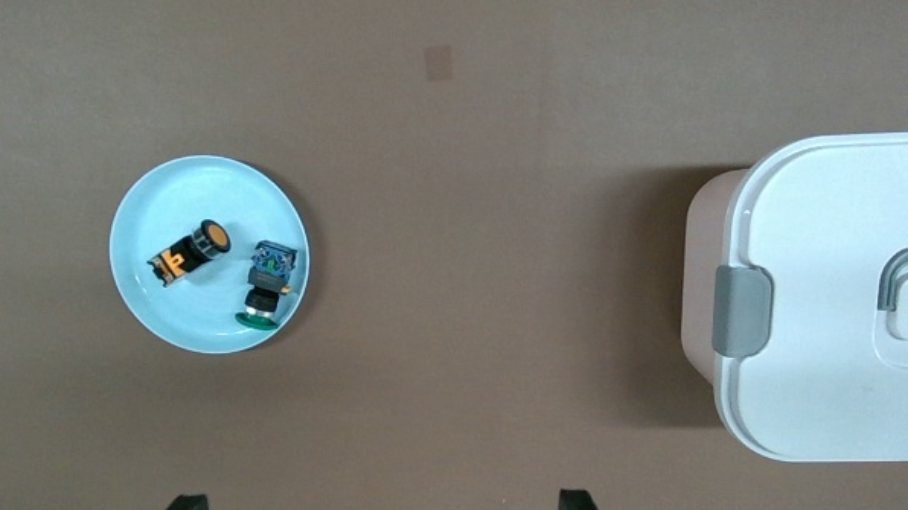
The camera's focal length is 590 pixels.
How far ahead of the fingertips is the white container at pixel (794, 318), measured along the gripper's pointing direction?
Roughly 25.2 cm
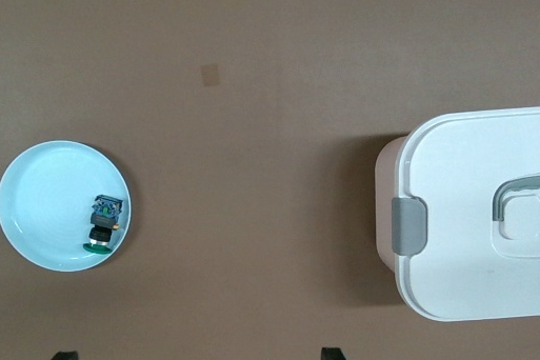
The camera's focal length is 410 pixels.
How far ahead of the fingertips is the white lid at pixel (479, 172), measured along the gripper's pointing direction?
Roughly 28.8 cm
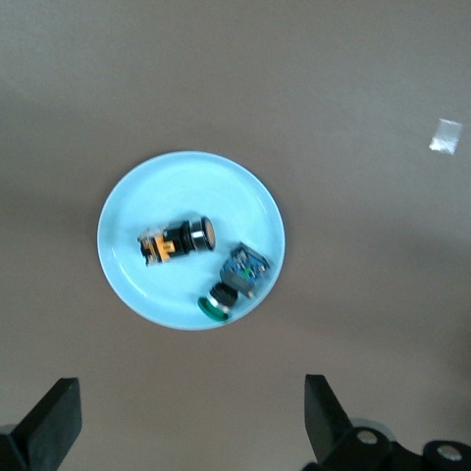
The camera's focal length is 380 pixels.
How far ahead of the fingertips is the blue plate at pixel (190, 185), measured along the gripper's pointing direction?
Roughly 22.1 cm
